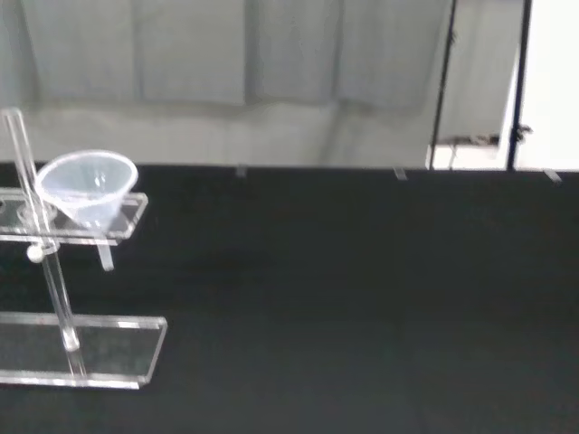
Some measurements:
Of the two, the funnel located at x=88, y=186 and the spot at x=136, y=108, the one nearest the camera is the funnel located at x=88, y=186.
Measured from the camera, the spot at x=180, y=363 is 62.6 cm away.
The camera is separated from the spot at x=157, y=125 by 136.8 cm.
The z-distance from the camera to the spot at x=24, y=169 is 51.0 cm.
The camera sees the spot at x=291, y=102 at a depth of 135.2 cm.
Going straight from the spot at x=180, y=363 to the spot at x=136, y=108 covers 87.0 cm.
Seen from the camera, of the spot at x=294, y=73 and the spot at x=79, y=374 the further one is the spot at x=294, y=73.
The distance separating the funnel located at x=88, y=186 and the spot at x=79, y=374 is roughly 21.3 cm.
